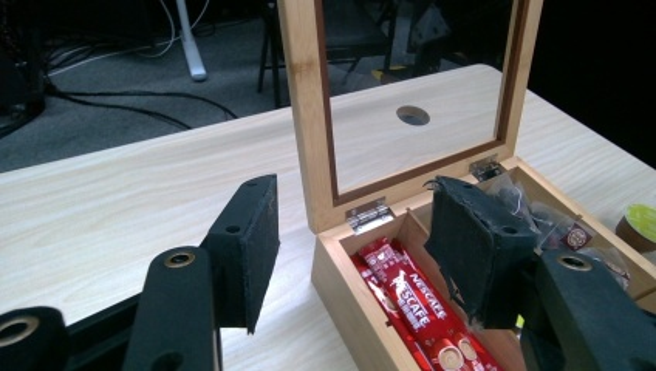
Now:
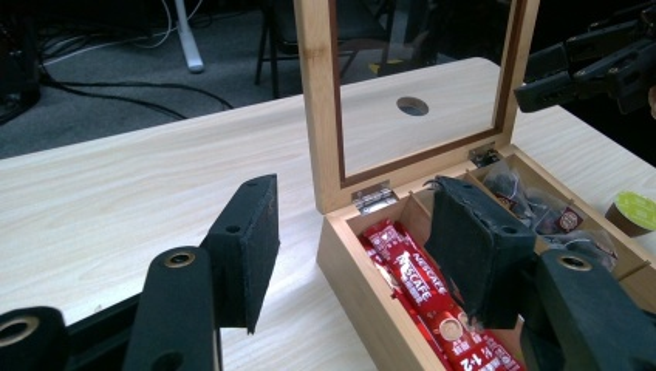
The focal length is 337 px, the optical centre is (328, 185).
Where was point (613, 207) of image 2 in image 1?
[623, 222]
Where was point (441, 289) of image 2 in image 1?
[440, 314]
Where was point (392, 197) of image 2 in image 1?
[388, 214]
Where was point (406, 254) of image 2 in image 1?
[403, 275]
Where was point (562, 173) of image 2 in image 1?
[569, 184]
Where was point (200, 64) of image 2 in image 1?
[203, 72]
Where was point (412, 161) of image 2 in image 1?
[409, 176]
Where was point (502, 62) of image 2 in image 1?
[503, 70]
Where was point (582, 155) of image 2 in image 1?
[589, 164]
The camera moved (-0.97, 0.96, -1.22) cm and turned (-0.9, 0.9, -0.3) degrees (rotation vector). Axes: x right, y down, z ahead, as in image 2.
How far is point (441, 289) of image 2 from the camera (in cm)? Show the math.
Same point in image 1: (440, 314)
Lens distortion: small
Corrected for the turn = (440, 314) rotated by (0.9, -0.9, 0.3) degrees = (433, 308)
Parallax in y = 308 − 289 = 19 px
Pixels from centre = 308 − 185 = 123 px
Depth = (focal length × move down − pixels from centre × move ahead) / parallax = (337 × 0.96 − 123 × (-1.22)) / 19 = (323.52 − (-150.06)) / 19 = 473.58 / 19 = 24.9 cm
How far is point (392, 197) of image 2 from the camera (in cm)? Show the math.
Same point in image 1: (388, 214)
Lens distortion: small
Corrected for the turn = (388, 214) rotated by (0.9, -0.9, 0.3) degrees = (382, 209)
Parallax in y = 209 − 197 = 12 px
Pixels from centre = 209 − 185 = 24 px
Depth = (focal length × move down − pixels from centre × move ahead) / parallax = (337 × 0.96 − 24 × (-1.22)) / 12 = (323.52 − (-29.28)) / 12 = 352.8 / 12 = 29.4 cm
